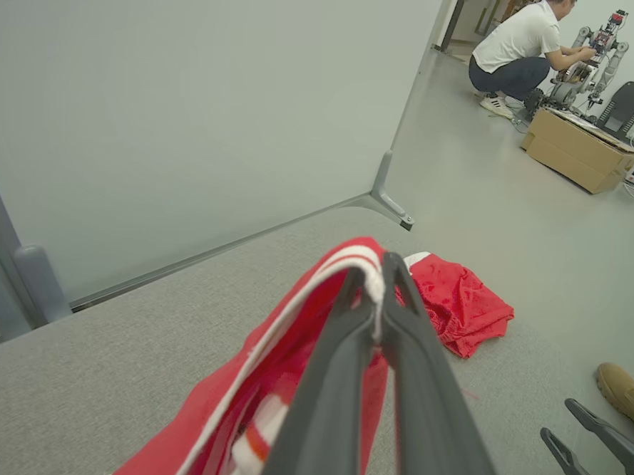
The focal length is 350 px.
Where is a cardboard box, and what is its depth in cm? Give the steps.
Pixel: (577, 149)
Opposite edges: (528, 129), (623, 178)
Size in the image = sqrt((623 - 528)**2 + (178 - 129)**2) = 107 px
True size ~ 69.3 cm
Distance = focal length * true size / size in the image = 350 * 69.3 / 107 = 226.7 cm
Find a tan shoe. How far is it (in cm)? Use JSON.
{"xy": [620, 388], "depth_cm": 88.3}
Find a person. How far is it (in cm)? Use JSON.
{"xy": [516, 50], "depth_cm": 283.4}
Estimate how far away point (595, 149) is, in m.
2.121
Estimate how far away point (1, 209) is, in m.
0.477
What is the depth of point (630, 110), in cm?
321.0
